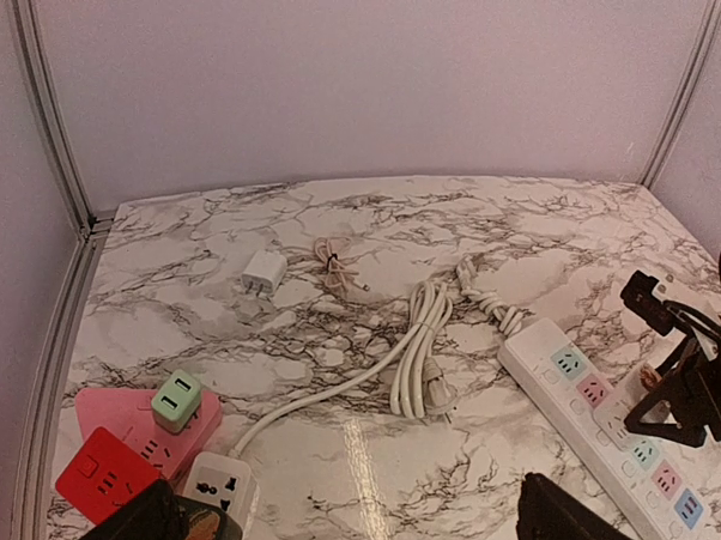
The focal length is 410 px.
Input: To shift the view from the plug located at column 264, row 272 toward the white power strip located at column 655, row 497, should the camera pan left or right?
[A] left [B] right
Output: [B] right
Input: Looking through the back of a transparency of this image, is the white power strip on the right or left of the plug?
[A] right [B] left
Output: [B] left
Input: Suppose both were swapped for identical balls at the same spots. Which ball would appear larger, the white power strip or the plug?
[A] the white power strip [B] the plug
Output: [A] the white power strip
